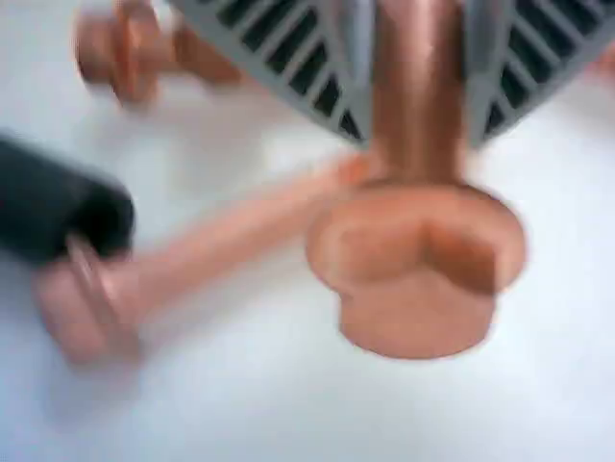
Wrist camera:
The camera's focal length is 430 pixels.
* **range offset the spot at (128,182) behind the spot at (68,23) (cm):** 2.6
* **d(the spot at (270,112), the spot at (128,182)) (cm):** 6.8
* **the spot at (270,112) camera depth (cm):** 16.6
